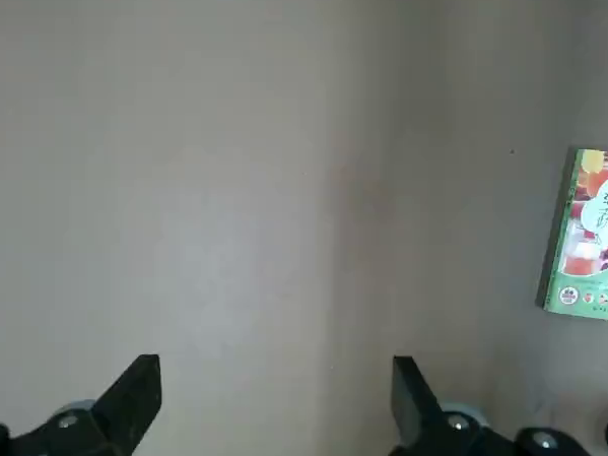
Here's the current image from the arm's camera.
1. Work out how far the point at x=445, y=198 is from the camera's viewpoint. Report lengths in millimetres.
570 mm
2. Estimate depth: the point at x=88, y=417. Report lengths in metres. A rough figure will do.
0.10 m
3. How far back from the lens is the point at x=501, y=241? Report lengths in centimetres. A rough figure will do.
58 cm
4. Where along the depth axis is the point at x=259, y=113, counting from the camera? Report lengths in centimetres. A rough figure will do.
55 cm
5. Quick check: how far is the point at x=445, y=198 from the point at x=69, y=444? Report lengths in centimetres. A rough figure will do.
55 cm
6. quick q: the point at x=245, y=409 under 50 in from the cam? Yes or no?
Yes
